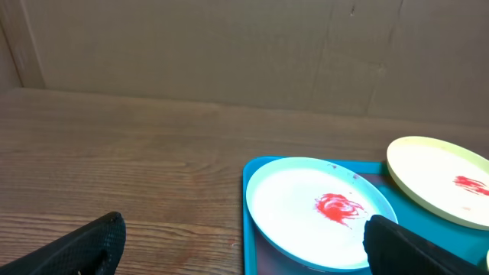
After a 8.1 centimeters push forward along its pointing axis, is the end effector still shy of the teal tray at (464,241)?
yep
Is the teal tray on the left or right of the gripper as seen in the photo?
right
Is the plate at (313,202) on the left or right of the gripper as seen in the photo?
right
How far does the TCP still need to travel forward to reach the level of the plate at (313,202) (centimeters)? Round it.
19 centimeters
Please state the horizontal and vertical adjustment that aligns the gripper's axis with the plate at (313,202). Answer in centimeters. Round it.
right by 9 centimeters, down by 15 centimeters
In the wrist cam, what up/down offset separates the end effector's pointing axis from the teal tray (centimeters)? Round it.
down by 17 centimeters
